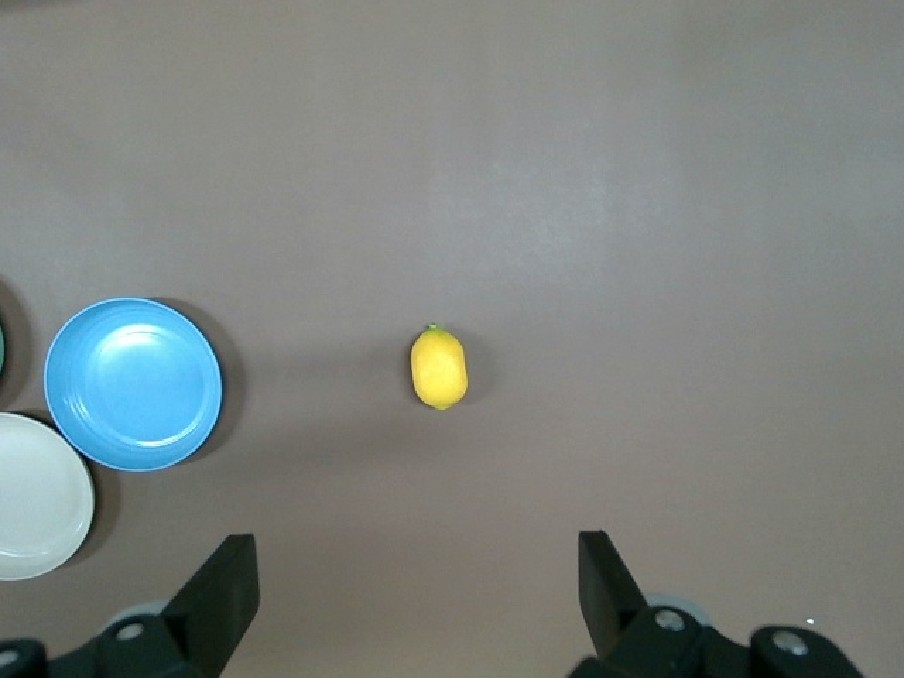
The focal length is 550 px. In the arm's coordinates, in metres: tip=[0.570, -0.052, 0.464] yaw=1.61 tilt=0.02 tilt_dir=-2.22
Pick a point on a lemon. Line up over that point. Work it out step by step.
Lemon: at (439, 367)
Spot straight below the gripper: (448, 357)
Offset right in the image ≈ -0.008 m
Offset up in the image ≈ -0.011 m
Image right, in the arm's axes = (cos(yaw), sin(yaw)) = (cos(1.61), sin(1.61)) = (-0.039, 0.999)
Image up, in the arm's axes = (-sin(yaw), cos(yaw)) = (-0.999, -0.039)
Move = offset right · image right + offset up · image up = -0.008 · (-0.039, 0.999) + (-0.011) · (-0.999, -0.039) = (0.011, -0.008) m
New position = tip + move = (0.570, -0.052) + (0.011, -0.008) = (0.581, -0.060) m
Length of the move = √(0.011² + (-0.008)²) = 0.014 m
Lined up before moving (within 0.02 m)? 0.014 < 0.02, so yes
